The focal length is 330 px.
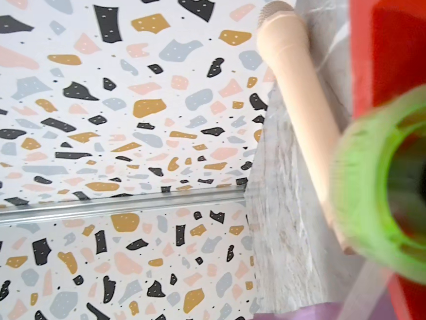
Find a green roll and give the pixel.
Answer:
(397,183)

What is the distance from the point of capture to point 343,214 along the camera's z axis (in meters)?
0.07

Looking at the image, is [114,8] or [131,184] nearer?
[114,8]

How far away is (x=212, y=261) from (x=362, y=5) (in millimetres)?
844

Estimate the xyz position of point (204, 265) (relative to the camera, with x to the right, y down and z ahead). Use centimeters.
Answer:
(-2.1, 26.1, 87.2)

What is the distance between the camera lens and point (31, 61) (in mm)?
508

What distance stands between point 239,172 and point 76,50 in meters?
0.45

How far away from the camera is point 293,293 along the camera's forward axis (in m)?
0.43

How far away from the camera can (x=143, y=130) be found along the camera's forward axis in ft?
2.15

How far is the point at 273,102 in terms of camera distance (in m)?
0.48

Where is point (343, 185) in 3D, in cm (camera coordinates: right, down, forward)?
(2.9, 0.5, 7.0)

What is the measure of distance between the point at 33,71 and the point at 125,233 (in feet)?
1.57

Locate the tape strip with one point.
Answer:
(351, 315)

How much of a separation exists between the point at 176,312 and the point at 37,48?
1.963 feet

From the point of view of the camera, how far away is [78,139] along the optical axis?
2.200 ft

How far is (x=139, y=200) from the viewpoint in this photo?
91.7 cm

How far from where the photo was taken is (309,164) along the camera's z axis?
0.24 m

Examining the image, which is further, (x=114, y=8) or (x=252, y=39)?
(x=252, y=39)

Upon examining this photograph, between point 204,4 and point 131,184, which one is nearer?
point 204,4
